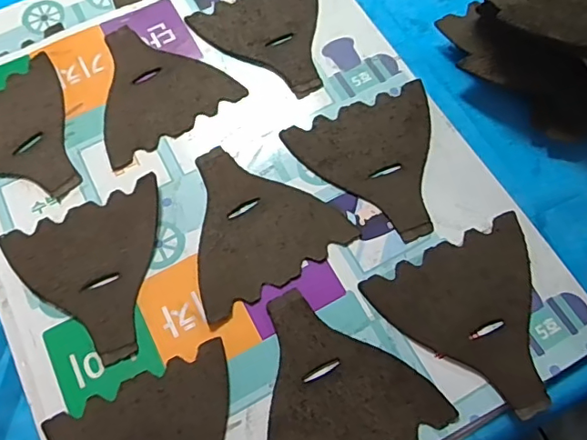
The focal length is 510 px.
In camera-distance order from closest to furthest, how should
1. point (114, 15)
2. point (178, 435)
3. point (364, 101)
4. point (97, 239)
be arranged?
point (178, 435) → point (97, 239) → point (364, 101) → point (114, 15)

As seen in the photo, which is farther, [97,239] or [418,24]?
[418,24]

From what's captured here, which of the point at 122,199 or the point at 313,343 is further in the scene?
the point at 122,199

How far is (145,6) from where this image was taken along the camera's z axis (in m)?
0.501

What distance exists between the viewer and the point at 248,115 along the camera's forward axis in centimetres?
45.1

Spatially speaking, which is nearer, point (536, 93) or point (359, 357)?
point (359, 357)

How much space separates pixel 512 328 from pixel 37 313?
35.5 cm

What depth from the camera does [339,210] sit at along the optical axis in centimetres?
41.5

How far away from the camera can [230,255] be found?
1.317 feet

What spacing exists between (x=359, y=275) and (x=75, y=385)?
0.222 meters

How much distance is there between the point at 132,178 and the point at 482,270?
29.0 centimetres

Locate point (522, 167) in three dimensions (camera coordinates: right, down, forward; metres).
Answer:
(0.193, -0.044, 0.431)

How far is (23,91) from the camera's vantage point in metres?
0.464

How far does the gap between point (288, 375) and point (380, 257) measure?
0.371 ft

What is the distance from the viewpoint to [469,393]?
35.7 centimetres

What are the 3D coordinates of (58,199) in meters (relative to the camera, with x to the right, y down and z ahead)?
(-0.196, -0.017, 0.427)

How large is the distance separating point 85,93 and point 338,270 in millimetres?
280

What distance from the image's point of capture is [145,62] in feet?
1.560

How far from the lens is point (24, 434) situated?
36.6 cm

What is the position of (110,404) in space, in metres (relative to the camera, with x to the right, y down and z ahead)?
(-0.129, 0.130, 0.361)

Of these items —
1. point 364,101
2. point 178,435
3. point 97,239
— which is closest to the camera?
point 178,435

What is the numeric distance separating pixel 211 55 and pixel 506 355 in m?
0.355

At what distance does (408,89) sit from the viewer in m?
0.452
